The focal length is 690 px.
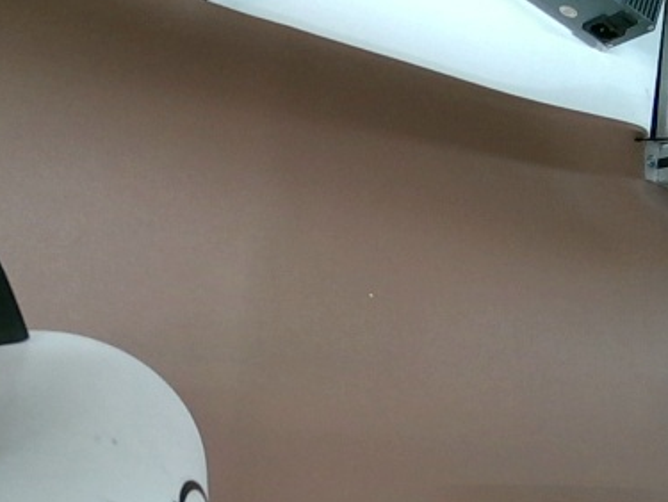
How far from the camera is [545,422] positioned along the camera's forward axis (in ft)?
2.104

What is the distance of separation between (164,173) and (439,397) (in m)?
0.293

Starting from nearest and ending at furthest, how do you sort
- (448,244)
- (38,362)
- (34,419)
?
1. (34,419)
2. (38,362)
3. (448,244)

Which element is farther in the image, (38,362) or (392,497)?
(392,497)

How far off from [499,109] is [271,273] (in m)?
0.261

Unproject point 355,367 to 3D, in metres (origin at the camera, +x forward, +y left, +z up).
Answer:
(0.554, -0.016, -0.094)

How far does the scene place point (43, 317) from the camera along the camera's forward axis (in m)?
0.446

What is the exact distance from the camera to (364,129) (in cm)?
57.2

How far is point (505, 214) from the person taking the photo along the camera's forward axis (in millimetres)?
633

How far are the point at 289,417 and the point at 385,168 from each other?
21.6 centimetres

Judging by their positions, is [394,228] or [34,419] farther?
[394,228]

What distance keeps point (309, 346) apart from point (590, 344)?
11.49 inches

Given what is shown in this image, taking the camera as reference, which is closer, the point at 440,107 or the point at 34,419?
the point at 34,419

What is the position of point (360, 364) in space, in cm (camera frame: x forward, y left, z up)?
(55.7, -2.1, -9.2)

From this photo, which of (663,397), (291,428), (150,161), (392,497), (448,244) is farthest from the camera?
(663,397)

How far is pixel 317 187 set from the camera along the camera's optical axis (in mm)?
550

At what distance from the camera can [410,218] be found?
588 millimetres

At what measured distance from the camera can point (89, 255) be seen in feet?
1.523

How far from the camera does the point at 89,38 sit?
18.75 inches

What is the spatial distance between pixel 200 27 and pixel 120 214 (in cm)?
15.1

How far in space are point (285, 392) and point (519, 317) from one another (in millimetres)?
233

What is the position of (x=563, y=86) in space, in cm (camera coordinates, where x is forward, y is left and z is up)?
(68.2, -21.0, 15.0)

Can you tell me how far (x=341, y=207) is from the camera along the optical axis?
0.558 meters
